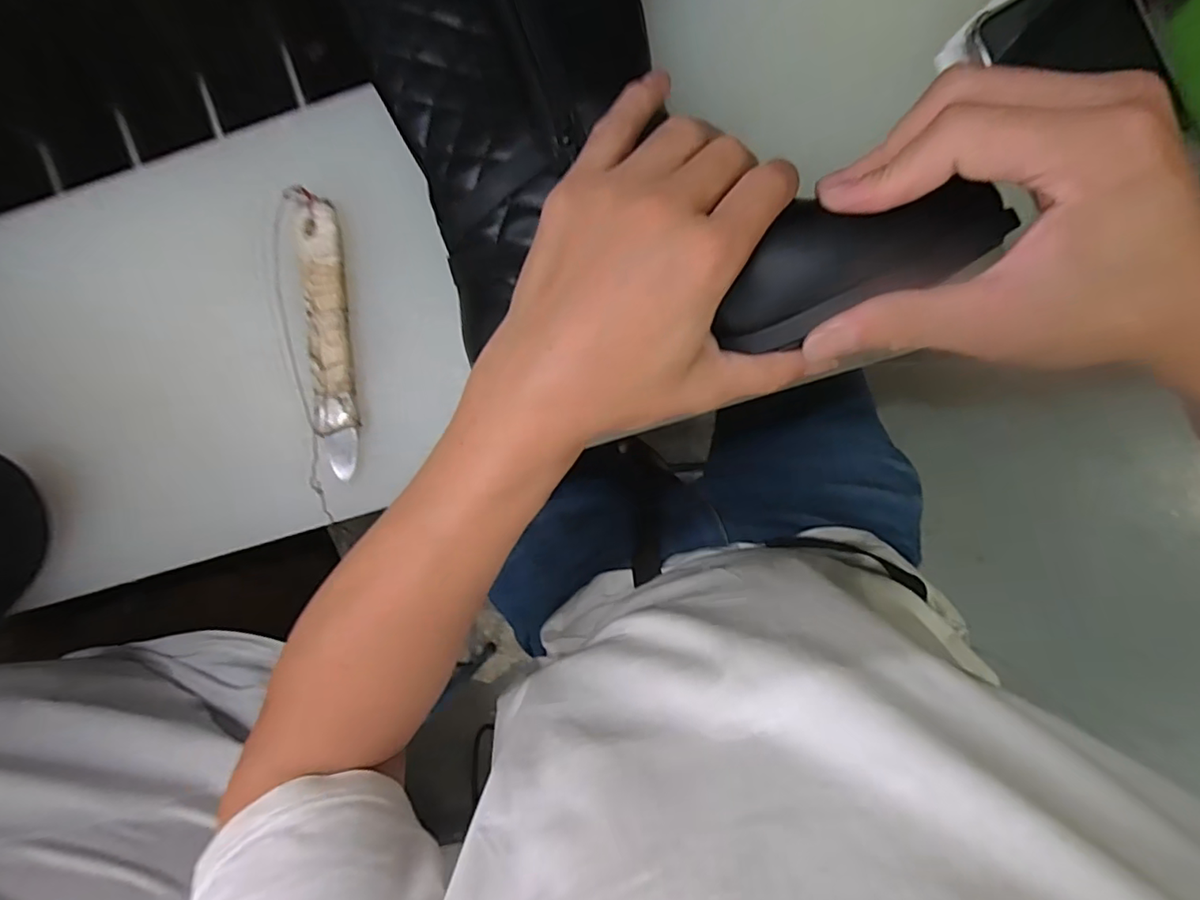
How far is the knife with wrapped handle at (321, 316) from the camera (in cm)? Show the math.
Endpoints: (308, 189), (345, 481)
True size ≈ 17.8 cm
Apparent size = √((345 − 308)² + (481 − 189)²) = 294 px
Focal length ≈ 570 px
Distance from the camera = focal length × true size / apparent size = 570 × 17.8 / 294 = 34.5 cm
